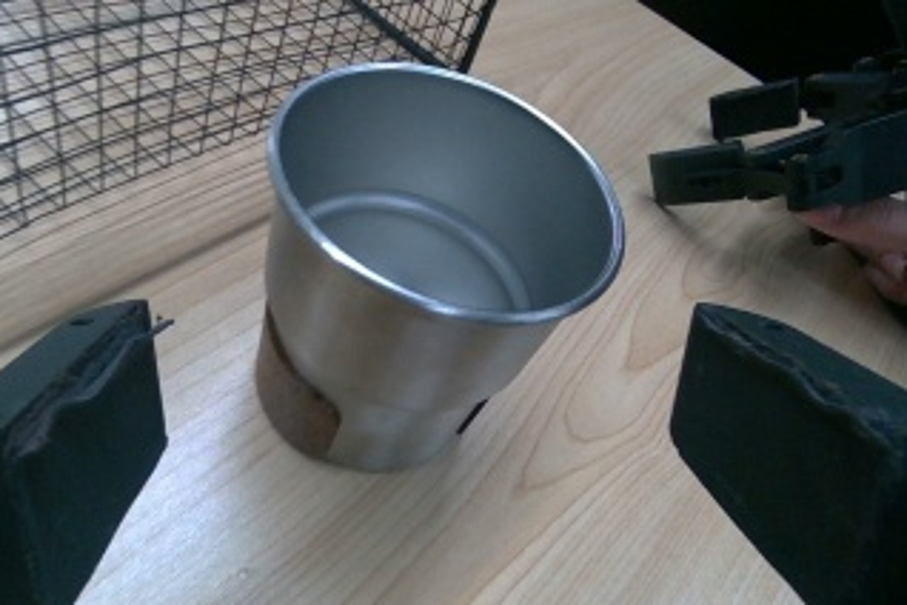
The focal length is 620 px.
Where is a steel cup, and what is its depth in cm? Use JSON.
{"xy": [437, 258], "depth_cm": 18.6}
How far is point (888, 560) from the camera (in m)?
0.07
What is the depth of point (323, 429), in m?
0.16
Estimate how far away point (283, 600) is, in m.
0.15
